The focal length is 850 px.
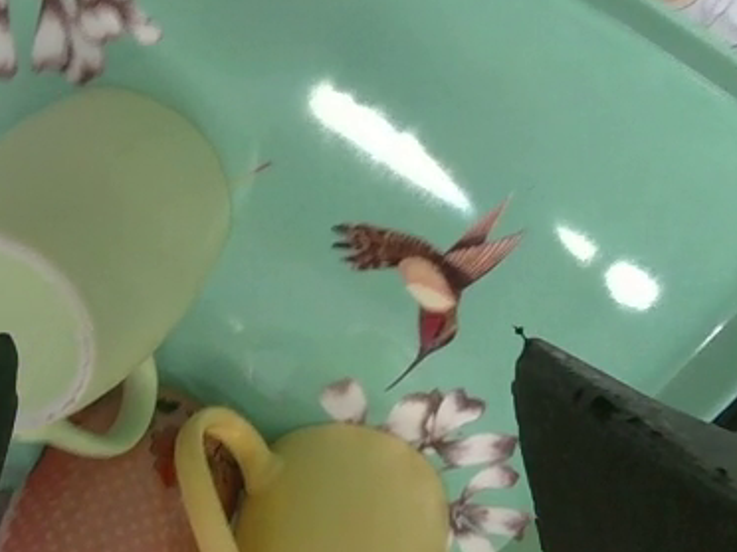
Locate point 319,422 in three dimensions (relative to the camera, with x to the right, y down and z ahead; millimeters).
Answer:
(-20, 56, 331)

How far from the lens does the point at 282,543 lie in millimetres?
281

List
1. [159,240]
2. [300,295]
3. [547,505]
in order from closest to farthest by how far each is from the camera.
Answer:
[547,505]
[159,240]
[300,295]

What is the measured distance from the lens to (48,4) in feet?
0.885

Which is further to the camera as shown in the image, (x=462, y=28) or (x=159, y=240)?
(x=462, y=28)

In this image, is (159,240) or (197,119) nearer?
(159,240)

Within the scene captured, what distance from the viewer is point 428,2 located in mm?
264

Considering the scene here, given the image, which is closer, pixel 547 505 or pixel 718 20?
pixel 547 505

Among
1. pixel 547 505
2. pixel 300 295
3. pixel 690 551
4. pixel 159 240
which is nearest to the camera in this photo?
pixel 690 551

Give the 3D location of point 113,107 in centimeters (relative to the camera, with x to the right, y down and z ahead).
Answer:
(-8.2, -5.4, 26.4)

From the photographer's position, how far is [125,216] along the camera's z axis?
221 millimetres

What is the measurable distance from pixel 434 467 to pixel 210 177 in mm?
143

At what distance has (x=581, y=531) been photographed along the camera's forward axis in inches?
4.67

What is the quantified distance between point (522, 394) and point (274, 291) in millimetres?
174

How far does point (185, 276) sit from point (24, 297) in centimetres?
5.6

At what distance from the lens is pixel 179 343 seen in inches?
12.62

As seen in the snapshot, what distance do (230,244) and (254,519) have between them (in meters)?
0.097

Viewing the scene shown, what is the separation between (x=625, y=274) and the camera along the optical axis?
29.8cm

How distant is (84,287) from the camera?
0.200m

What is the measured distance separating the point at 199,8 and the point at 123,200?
0.264 ft

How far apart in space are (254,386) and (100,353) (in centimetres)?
12.3

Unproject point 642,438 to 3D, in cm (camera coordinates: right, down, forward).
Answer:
(3.1, 1.8, 10.1)

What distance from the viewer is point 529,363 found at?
5.65 inches
